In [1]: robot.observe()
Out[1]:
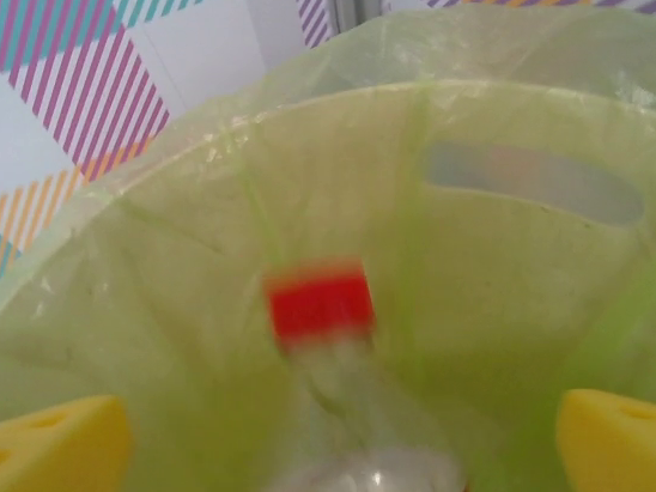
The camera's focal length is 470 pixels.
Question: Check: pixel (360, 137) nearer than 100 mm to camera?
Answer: no

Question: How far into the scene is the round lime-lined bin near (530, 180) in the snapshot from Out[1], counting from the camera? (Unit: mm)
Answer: approximately 187 mm

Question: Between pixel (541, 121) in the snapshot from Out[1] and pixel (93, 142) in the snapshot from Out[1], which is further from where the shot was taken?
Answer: pixel (93, 142) in the snapshot from Out[1]

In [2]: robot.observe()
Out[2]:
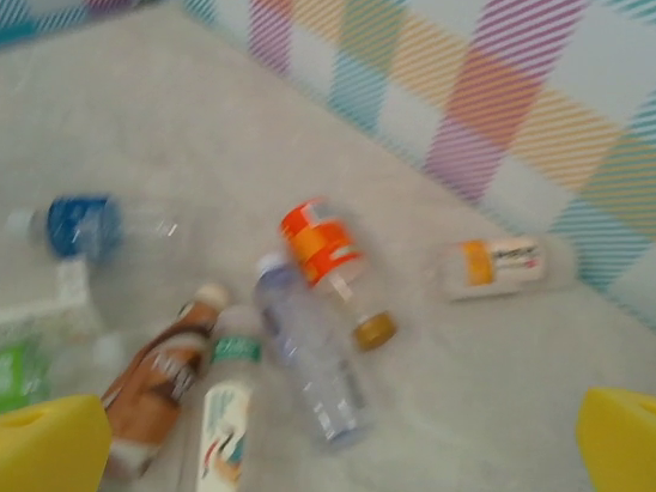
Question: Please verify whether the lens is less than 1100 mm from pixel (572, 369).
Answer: yes

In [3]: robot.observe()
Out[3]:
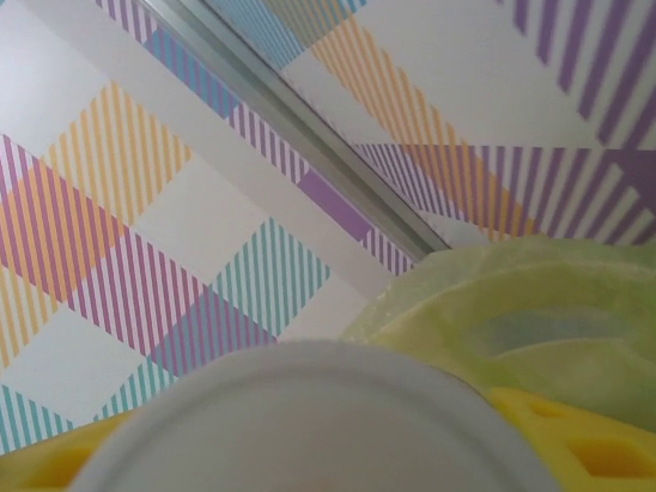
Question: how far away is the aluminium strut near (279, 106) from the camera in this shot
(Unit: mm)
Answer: approximately 394 mm

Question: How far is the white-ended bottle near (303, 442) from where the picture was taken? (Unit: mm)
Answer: approximately 61 mm

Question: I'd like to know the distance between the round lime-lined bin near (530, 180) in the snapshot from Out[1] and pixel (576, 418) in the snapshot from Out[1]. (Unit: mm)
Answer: approximately 122 mm

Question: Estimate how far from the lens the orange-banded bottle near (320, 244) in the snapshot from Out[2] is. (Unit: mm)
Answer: approximately 442 mm

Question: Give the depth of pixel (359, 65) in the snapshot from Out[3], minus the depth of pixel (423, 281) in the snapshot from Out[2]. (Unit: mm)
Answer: -245 mm

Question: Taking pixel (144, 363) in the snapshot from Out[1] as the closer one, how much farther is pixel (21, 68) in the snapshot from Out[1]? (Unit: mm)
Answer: approximately 129 mm

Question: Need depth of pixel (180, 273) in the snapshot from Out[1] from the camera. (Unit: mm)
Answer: approximately 195 mm

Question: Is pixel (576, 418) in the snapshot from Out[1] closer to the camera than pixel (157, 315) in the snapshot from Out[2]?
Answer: yes

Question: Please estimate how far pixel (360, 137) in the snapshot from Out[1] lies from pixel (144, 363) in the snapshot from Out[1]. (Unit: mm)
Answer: approximately 126 mm

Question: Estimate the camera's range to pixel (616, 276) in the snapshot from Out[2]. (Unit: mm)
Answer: approximately 510 mm

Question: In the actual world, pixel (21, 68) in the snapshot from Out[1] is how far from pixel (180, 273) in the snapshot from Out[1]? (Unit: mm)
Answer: approximately 235 mm

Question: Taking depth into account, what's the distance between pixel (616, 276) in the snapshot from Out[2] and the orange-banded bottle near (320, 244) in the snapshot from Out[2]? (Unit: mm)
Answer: approximately 333 mm

